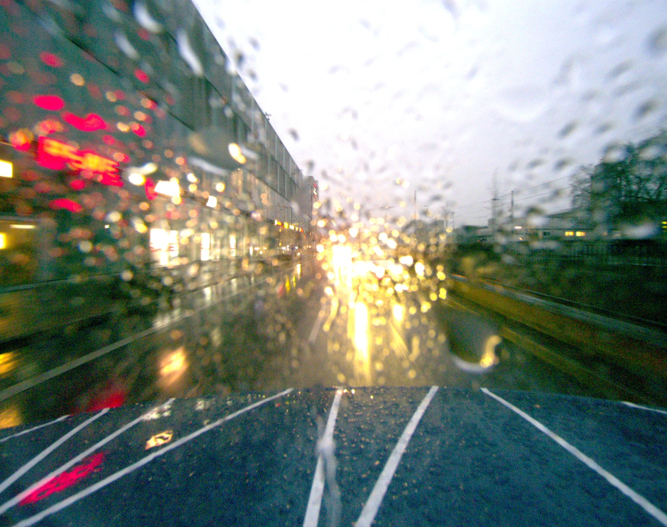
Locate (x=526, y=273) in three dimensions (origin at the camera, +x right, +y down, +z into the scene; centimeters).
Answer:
(932, 48, 1326)

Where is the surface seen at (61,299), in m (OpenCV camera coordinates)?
(-8.18, 1.07, 8.77)

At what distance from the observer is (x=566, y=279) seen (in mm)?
10800

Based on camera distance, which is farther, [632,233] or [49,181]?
[632,233]

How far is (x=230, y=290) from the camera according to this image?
596 inches

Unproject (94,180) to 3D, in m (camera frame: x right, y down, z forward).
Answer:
(-9.74, -3.43, 11.54)

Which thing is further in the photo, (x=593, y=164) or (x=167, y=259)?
(x=593, y=164)

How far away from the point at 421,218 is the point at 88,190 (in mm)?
35083

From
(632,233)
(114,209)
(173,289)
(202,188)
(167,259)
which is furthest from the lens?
(632,233)

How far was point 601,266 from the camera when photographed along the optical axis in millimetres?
11560

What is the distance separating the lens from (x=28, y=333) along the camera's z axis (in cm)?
573

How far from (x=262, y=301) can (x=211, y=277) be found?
561 centimetres

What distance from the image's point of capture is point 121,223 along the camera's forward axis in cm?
1297

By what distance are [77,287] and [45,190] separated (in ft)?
11.8

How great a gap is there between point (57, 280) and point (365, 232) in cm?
1133

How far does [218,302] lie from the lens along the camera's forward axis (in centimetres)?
895

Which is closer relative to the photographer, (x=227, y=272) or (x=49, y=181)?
(x=49, y=181)

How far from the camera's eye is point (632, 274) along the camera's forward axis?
9.18 metres

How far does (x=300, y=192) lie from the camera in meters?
59.0

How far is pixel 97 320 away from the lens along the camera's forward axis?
667cm

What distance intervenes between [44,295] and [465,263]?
43.5 feet

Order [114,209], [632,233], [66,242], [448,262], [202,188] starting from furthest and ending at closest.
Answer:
1. [632,233]
2. [202,188]
3. [114,209]
4. [66,242]
5. [448,262]

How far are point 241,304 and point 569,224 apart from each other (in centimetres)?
8011
